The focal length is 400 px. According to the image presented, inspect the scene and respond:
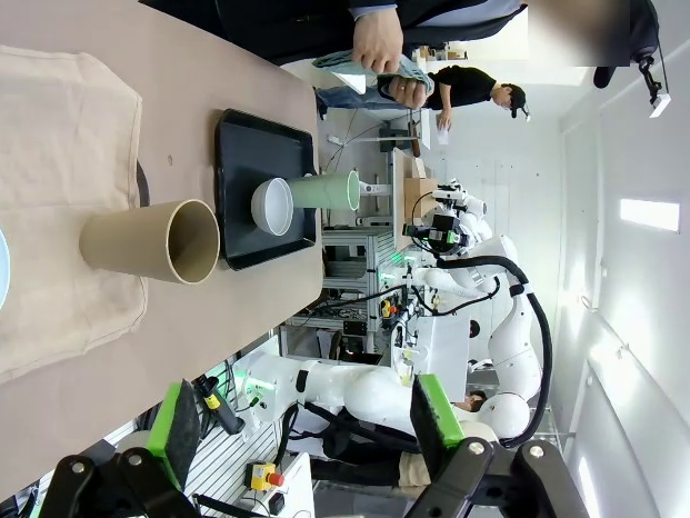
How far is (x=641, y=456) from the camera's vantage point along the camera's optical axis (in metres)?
2.143

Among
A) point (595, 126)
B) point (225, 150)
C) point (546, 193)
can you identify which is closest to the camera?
point (225, 150)

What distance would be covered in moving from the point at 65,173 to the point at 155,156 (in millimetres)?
167

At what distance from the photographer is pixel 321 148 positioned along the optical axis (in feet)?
11.436

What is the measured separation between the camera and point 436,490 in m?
0.081

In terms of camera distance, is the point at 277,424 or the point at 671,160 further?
the point at 671,160

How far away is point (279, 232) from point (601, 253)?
4.283 meters

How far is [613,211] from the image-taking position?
3.533 metres

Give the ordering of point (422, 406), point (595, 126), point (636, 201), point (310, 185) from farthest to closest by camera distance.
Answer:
point (595, 126) > point (636, 201) > point (310, 185) > point (422, 406)

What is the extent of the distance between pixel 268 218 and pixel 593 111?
4.817 meters

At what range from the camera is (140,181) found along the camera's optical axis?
472 millimetres

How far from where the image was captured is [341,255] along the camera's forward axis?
3.233 m

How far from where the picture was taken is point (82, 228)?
407mm

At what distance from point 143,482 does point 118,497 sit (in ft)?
0.046

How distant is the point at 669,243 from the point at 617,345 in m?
1.248

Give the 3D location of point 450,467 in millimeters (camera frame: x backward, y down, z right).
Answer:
(-88, 51, 26)

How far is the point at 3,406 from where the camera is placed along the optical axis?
29.5cm

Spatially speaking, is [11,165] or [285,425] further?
[285,425]

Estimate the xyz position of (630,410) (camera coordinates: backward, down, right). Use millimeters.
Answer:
(-2554, 1216, 2353)

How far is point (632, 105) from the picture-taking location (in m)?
2.893

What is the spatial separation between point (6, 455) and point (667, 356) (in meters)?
3.279

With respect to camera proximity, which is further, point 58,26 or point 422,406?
point 58,26

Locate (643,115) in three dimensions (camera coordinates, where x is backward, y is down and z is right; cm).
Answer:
(-268.8, -127.3, 262.4)
